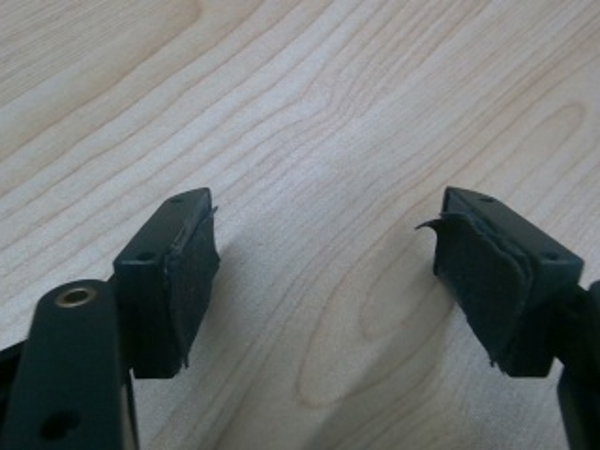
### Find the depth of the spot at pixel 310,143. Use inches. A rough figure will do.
That's 5 inches.

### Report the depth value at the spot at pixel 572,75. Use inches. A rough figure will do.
Estimated at 5 inches.

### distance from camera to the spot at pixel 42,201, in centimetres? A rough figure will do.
The spot at pixel 42,201 sits about 12 centimetres away.

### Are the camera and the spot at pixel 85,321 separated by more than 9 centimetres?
No.

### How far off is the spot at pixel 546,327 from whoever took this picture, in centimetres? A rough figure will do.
I'd estimate 7 centimetres.

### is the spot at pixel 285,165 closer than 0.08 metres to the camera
No.

